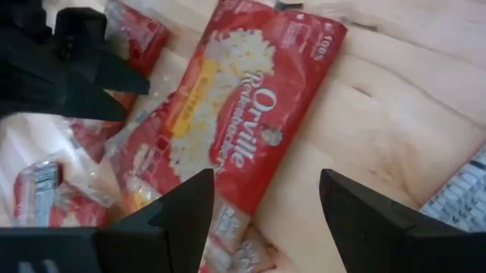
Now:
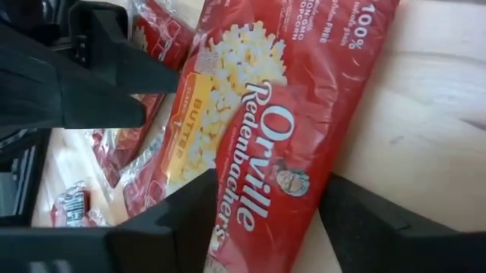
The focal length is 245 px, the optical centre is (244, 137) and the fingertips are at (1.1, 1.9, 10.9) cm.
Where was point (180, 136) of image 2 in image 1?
[187, 104]
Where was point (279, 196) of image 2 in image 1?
[262, 145]
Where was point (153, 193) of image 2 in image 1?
[158, 145]
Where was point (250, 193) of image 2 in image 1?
[242, 143]
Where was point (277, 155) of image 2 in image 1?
[263, 120]
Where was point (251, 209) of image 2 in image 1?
[242, 153]
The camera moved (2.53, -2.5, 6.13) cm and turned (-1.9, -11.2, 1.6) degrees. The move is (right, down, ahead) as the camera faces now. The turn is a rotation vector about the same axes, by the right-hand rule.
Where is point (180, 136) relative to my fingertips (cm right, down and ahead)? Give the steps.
In image 1: (187, 104)
Lens distortion: small
With the camera's turn undone = (187, 104) rotated by (1.9, 11.2, -1.6) degrees = (235, 98)
Disparity in x = 235 - 180 = 55 px
Pixels from centre = 235 - 244 = -9 px
Depth = (focal length · move right - pixels from centre · move ahead) / disparity = (245 · 2.53 - (-9) · 6.13) / 55 = (619.85 - (-55.17)) / 55 = 675.02 / 55 = 12.3 cm
Right of the camera = (x - centre x) · depth / focal length = (180 - 244) · 12.3 / 245 = -3.2 cm
Down from the camera = (y - centre y) · depth / focal length = (136 - 137) · 12.3 / 245 = -0.1 cm
Offset = (right, down, depth) - fingertips = (-3.2, -0.1, 12.3) - (1.1, 1.9, 10.9) = (-4.3, -2.0, 1.4) cm
Would the fingertips close on that exact spot? no
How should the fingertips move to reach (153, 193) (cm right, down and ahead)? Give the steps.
In image 1: (158, 145)
Lens distortion: small
With the camera's turn undone = (158, 145) rotated by (1.9, 11.2, -1.6) degrees = (209, 138)
Disparity in x = 209 - 153 = 56 px
Pixels from centre = 209 - 244 = -35 px
Depth = (focal length · move right - pixels from centre · move ahead) / disparity = (245 · 2.53 - (-35) · 6.13) / 56 = (619.85 - (-214.55)) / 56 = 834.4 / 56 = 14.9 cm
Right of the camera = (x - centre x) · depth / focal length = (153 - 244) · 14.9 / 245 = -5.5 cm
Down from the camera = (y - centre y) · depth / focal length = (193 - 137) · 14.9 / 245 = 3.4 cm
Offset = (right, down, depth) - fingertips = (-5.5, 3.4, 14.9) - (1.1, 1.9, 10.9) = (-6.6, 1.5, 4.0) cm
Would the fingertips close on that exact spot? no
